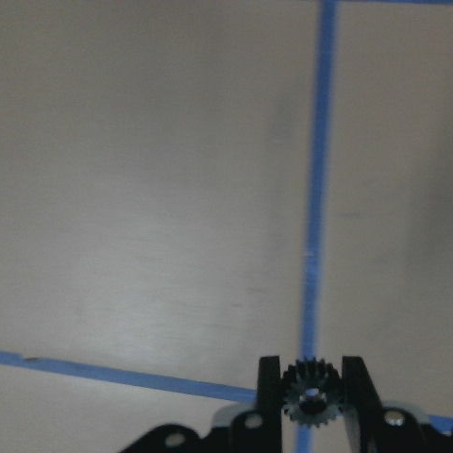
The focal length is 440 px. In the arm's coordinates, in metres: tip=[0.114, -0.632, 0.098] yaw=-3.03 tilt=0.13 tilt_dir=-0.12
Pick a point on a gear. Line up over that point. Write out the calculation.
Gear: pixel (310, 381)
Going straight down, the gripper lands at: (310, 385)
Gap right in the image ≈ 0.001 m
Gap up in the image ≈ 0.005 m
Image right, in the arm's axes = (cos(yaw), sin(yaw)) = (cos(-3.03), sin(-3.03)) = (-0.994, -0.111)
Image up, in the arm's axes = (-sin(yaw), cos(yaw)) = (0.111, -0.994)
Move = gap right × image right + gap up × image up = 0.001 × (-0.994, -0.111) + 0.005 × (0.111, -0.994) = (0.000, -0.005) m
New position = tip + move = (0.114, -0.632) + (0.000, -0.005) = (0.114, -0.637) m
Length of the move = √(0.000² + (-0.005)²) = 0.005 m
Lined up to begin with (within 0.02 m)? 0.005 < 0.02, so yes
